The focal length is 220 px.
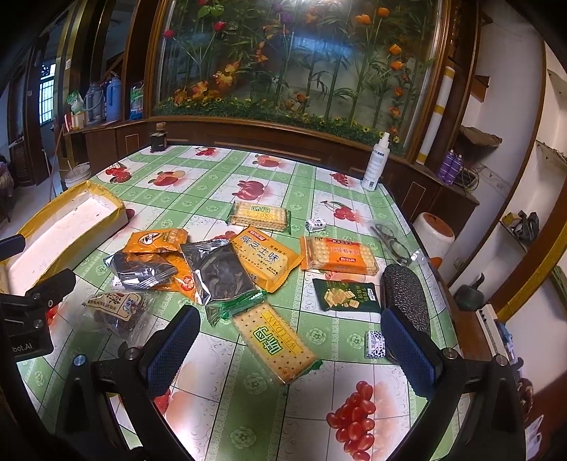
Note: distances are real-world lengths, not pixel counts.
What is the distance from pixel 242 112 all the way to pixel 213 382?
1368mm

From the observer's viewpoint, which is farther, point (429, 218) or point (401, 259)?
point (429, 218)

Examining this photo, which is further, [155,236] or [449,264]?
[449,264]

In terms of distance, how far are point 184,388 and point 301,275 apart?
20.6 centimetres

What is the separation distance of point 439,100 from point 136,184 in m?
1.678

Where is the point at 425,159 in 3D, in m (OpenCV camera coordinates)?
(0.978, -0.612, 1.257)

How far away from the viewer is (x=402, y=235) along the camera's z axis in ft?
1.221

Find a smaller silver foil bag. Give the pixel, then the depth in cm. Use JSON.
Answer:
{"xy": [142, 271], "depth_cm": 20.5}

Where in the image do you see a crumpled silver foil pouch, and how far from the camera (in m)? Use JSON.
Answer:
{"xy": [220, 273], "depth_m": 0.230}

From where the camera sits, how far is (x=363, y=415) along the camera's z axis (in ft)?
0.531

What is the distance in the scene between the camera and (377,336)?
22.3 cm

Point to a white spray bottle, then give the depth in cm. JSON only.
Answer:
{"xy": [376, 165], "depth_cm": 52.6}

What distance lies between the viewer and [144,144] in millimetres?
1187

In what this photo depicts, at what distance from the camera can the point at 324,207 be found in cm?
44.7

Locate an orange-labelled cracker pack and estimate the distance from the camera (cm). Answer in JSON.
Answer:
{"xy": [338, 255], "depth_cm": 31.0}

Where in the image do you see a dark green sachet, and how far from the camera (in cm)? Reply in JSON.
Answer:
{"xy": [346, 294], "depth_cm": 27.1}

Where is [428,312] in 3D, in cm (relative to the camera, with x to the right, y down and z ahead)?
(19.5, 9.6, 25.0)

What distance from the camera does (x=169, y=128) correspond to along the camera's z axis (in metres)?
1.133

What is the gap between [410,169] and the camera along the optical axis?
1171 millimetres

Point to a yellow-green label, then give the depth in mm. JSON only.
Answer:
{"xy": [275, 346], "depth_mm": 193}

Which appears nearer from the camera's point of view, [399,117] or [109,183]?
[109,183]

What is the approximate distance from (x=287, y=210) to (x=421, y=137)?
1211 millimetres

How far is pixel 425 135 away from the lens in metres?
1.055
